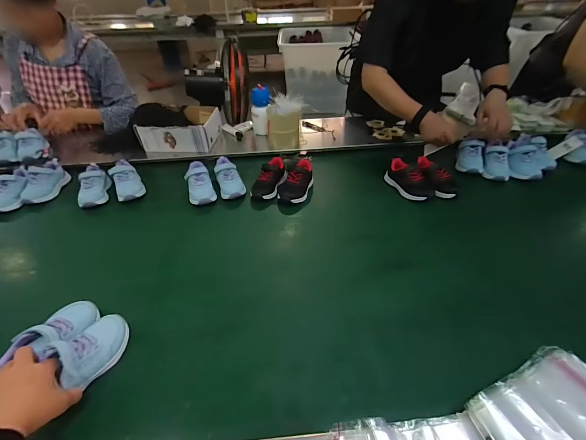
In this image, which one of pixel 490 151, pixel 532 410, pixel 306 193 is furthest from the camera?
pixel 490 151

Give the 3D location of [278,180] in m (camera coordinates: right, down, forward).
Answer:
(-0.040, -0.111, 0.821)

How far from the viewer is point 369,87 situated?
2.959 ft

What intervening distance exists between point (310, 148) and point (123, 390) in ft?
2.630

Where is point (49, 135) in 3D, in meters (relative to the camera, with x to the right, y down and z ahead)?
(-0.961, -0.334, 1.148)

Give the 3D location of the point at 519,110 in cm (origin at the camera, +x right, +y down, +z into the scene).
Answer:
(90.6, -43.9, 115.9)

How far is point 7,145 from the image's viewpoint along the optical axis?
3.032 ft

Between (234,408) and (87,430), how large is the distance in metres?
0.200

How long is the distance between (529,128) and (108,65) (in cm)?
156.0

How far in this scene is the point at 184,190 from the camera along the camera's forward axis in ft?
2.736

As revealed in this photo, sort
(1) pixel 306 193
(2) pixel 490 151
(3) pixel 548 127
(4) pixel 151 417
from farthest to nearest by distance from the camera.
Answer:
(3) pixel 548 127 → (2) pixel 490 151 → (1) pixel 306 193 → (4) pixel 151 417

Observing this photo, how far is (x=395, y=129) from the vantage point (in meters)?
1.054

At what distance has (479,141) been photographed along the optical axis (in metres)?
0.901

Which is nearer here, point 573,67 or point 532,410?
point 532,410

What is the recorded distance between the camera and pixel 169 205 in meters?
0.804

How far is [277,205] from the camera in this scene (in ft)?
2.557

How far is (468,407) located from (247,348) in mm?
315

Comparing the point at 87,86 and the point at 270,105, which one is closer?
the point at 270,105

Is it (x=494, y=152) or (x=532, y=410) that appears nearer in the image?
(x=532, y=410)

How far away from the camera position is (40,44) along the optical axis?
99.9 cm

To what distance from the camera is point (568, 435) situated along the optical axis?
1.072 feet

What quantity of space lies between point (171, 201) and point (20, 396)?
0.535 m

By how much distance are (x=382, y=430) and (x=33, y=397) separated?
428 mm
